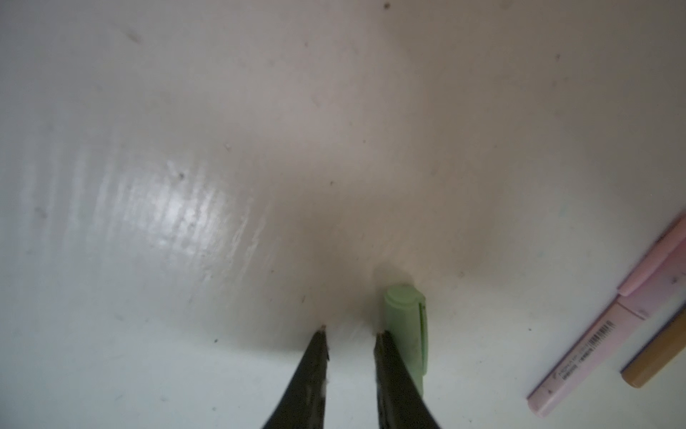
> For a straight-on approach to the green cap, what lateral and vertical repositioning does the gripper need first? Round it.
right 0.02 metres, then up 0.02 metres
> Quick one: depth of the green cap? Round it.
0.09 metres
